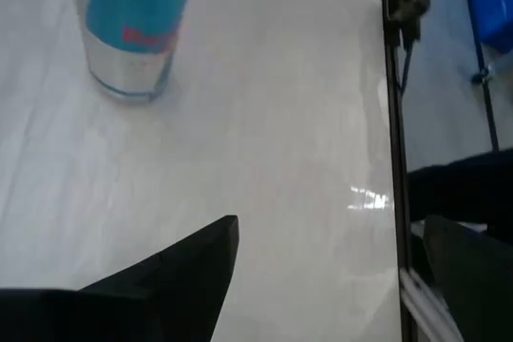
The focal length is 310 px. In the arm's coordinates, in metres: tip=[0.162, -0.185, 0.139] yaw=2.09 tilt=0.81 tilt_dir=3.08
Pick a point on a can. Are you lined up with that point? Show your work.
Can: at (129, 27)
Going straight down, the gripper lands at: (215, 250)
Gap right in the image ≈ -0.075 m
Gap up in the image ≈ 0.102 m
Image right, in the arm's axes = (cos(yaw), sin(yaw)) = (cos(2.09), sin(2.09)) = (-0.496, 0.868)
Image up, in the arm's axes = (-sin(yaw), cos(yaw)) = (-0.868, -0.496)
Move = gap right × image right + gap up × image up = -0.075 × (-0.496, 0.868) + 0.102 × (-0.868, -0.496) = (-0.051, -0.116) m
New position = tip + move = (0.162, -0.185) + (-0.051, -0.116) = (0.111, -0.301) m
Length of the move = √((-0.051)² + (-0.116)²) = 0.127 m
Lined up (within 0.02 m)? 0.127 ≥ 0.02, so no
